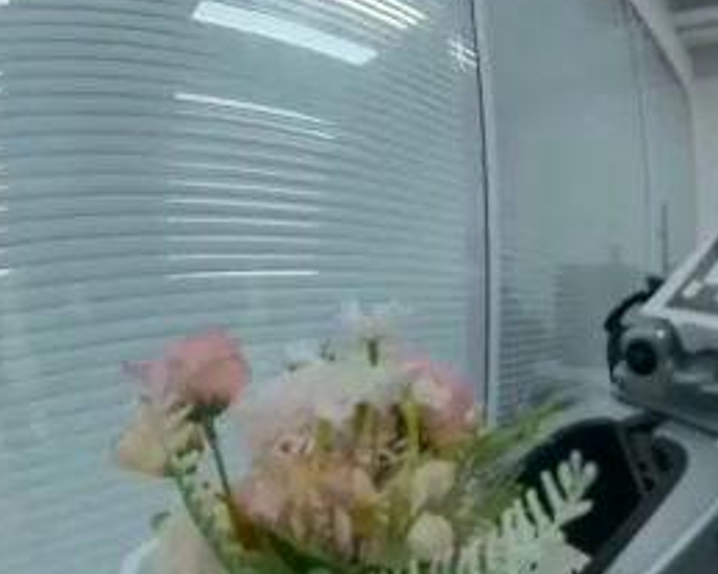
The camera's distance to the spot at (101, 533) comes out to 377 mm.
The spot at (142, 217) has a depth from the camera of 457 mm.
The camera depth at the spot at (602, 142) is 1237 mm.
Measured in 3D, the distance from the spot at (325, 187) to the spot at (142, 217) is 251 mm.
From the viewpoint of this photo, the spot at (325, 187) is 610 mm away.
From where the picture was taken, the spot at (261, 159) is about 553 mm away.
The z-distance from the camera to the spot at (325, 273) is 600 mm.
